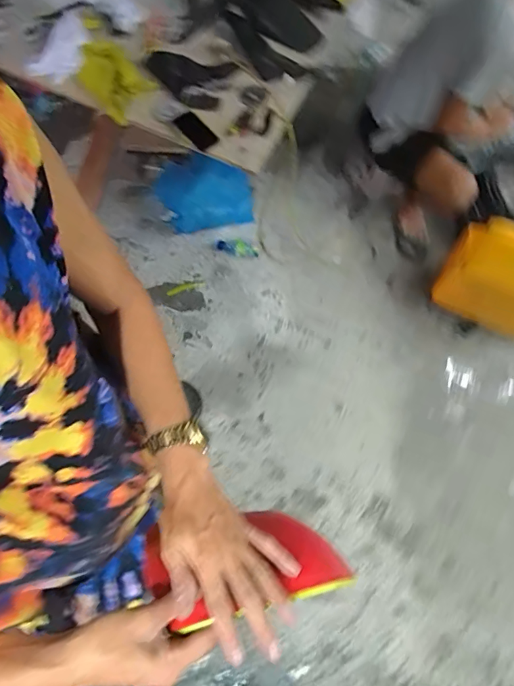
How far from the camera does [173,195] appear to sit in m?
1.74

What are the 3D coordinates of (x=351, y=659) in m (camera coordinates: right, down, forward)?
(0.267, 0.894, 1.227)

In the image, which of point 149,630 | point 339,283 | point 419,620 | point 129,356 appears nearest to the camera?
point 149,630

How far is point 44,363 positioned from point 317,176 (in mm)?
1722

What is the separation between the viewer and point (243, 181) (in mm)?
1686

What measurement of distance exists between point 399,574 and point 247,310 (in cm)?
98.1

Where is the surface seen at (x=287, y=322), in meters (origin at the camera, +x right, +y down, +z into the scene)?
(0.114, -0.076, 1.602)

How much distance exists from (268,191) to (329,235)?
294mm

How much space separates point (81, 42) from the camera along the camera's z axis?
1.43m

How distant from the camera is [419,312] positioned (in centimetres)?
162.7

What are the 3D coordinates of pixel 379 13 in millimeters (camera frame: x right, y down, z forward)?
(659, -1769, 2329)

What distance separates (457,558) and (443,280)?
3.124ft

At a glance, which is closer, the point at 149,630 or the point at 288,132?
the point at 149,630

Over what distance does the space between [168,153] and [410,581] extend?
1.74 m

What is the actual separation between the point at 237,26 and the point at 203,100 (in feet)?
1.06

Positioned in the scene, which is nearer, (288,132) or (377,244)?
(288,132)

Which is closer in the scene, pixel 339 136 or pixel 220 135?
pixel 220 135

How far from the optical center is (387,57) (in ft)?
6.91

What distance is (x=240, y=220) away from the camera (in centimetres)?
168.9

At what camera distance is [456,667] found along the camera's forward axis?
1.24 metres

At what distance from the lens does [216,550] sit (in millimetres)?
404

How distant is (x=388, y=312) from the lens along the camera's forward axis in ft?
5.35

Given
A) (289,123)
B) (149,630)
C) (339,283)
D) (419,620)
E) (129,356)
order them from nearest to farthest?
1. (149,630)
2. (129,356)
3. (419,620)
4. (289,123)
5. (339,283)
